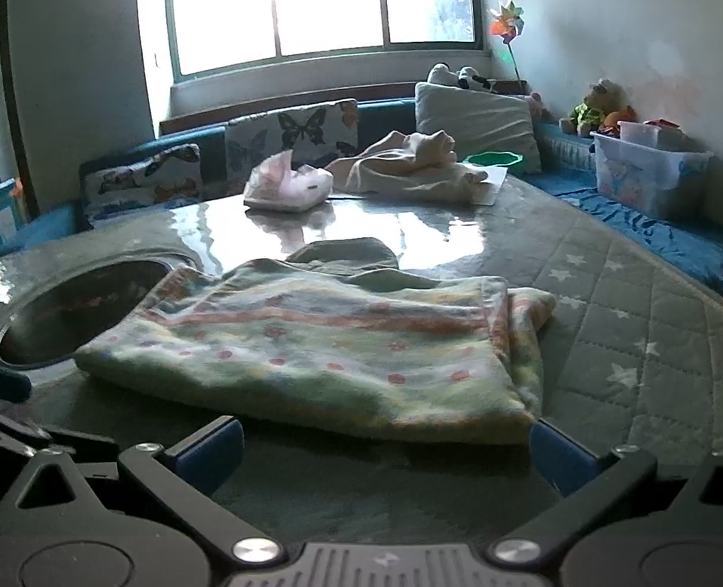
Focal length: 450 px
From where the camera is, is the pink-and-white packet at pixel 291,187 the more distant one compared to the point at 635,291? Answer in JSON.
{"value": true}
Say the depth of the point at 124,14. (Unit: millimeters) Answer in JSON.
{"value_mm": 1649}
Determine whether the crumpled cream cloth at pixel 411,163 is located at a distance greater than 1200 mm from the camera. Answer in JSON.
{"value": false}
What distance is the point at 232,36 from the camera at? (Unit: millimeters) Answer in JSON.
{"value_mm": 2460}
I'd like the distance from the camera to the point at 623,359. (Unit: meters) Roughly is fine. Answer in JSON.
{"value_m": 0.25}
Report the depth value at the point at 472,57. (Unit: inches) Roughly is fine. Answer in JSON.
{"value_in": 105}
